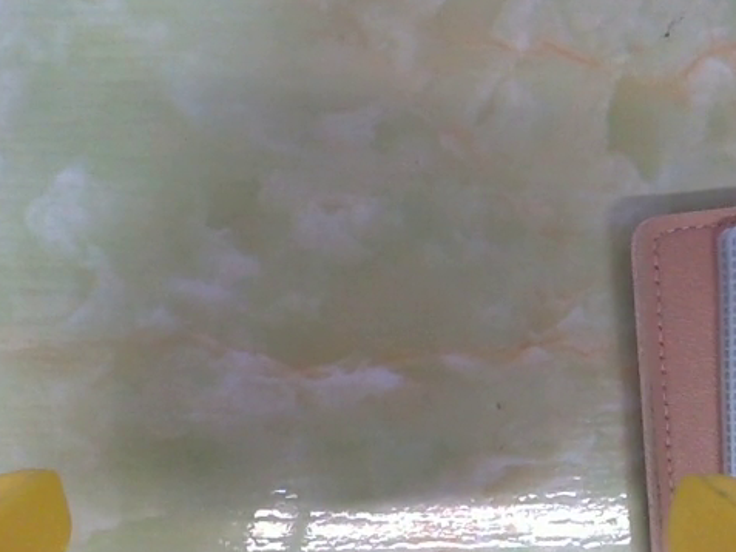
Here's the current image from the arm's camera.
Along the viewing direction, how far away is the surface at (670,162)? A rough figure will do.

120 millimetres

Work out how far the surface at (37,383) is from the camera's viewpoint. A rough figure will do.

112 millimetres

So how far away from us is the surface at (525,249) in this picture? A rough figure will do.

119 millimetres

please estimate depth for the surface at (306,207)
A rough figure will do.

114 millimetres

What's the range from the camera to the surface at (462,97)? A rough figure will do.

116 millimetres

